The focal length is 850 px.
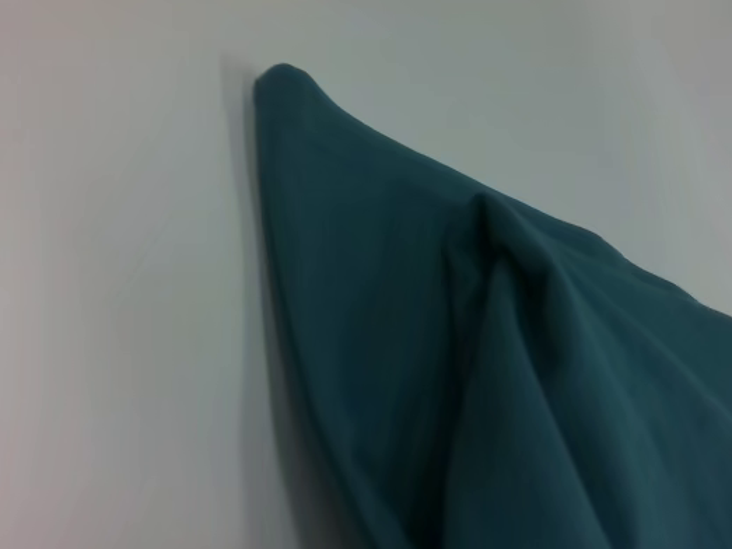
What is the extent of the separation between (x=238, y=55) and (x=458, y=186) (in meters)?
0.097

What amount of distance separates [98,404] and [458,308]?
13.4cm

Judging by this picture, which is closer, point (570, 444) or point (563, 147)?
point (570, 444)

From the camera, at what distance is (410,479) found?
23.6 cm

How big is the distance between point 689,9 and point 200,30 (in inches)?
26.83

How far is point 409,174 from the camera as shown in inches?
12.54

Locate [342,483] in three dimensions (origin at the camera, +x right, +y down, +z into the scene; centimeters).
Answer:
(-0.6, 5.5, 22.1)

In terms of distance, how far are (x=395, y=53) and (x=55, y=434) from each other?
247 mm

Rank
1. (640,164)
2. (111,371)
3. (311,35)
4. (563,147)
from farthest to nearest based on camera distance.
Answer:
(640,164)
(563,147)
(311,35)
(111,371)

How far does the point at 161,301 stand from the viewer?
21.4 cm

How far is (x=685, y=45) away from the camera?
0.751 meters

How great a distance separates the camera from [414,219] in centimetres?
30.6

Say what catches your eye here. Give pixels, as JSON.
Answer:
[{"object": "shirt", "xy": [533, 398]}]

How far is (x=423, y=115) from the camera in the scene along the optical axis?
0.361 metres

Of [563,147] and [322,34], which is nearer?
[322,34]

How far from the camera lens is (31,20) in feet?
0.770

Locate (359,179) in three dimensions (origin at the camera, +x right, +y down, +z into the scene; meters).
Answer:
(-0.002, -0.033, 0.297)

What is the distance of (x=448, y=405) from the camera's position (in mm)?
261
